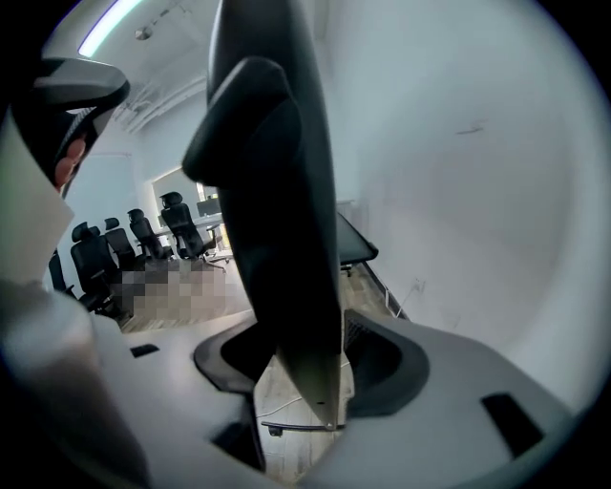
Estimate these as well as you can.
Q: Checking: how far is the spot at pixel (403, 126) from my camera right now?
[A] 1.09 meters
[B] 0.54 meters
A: B
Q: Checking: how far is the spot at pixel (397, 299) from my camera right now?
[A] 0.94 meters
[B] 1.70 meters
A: A
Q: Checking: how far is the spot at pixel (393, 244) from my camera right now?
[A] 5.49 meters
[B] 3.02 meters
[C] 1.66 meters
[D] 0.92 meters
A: D
